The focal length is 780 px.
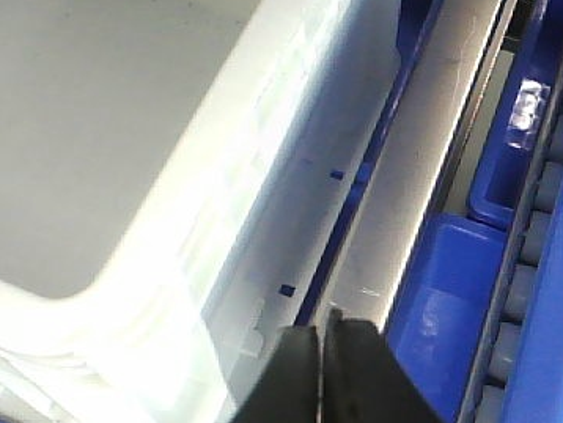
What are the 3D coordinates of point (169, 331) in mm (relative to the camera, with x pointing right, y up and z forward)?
(-31, -33, 220)

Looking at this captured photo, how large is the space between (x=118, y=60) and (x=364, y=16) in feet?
0.709

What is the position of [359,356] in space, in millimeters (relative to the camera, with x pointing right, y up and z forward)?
(10, -19, 101)

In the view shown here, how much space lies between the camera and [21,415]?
0.385 metres

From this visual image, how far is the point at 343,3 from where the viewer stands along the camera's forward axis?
274 millimetres

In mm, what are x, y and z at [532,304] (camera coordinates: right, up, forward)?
(85, -31, 261)

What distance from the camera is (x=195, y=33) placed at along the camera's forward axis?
0.508 meters

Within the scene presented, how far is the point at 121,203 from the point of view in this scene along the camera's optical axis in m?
0.454

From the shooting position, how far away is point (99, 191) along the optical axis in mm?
458

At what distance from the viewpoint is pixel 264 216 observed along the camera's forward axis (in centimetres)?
30.0

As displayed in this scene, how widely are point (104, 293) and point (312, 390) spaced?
0.324ft

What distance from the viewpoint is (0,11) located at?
524mm

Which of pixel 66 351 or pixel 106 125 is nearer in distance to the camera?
pixel 66 351

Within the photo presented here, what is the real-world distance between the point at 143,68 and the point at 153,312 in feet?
1.057

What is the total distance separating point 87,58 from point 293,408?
1.459 feet

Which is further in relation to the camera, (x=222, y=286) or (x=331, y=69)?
(x=331, y=69)

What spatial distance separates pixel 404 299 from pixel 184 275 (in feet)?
0.458

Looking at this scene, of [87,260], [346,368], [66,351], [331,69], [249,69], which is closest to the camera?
[346,368]

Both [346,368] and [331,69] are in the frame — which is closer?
[346,368]

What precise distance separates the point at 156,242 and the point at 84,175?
28.2cm

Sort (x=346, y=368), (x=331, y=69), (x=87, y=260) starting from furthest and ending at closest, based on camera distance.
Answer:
1. (x=87, y=260)
2. (x=331, y=69)
3. (x=346, y=368)

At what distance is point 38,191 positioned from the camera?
460mm

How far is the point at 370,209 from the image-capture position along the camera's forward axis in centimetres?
32.9
